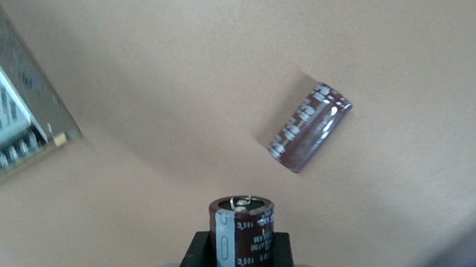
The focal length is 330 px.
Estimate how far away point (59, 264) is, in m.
0.273
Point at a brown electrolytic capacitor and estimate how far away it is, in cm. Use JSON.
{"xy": [243, 253], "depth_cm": 13.8}
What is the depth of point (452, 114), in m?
0.246
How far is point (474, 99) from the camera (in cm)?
24.4
